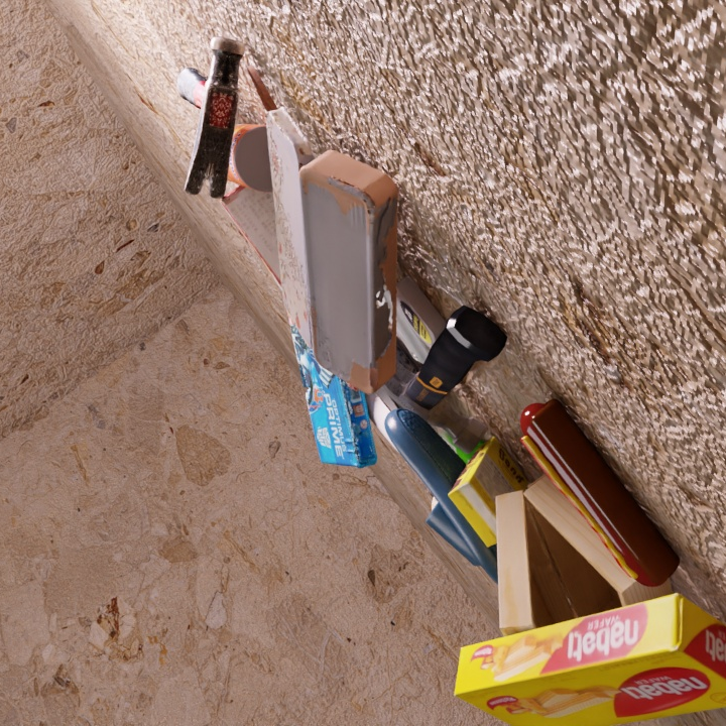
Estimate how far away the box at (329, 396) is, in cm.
121.5
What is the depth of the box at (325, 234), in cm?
76.7
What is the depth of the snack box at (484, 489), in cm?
87.5
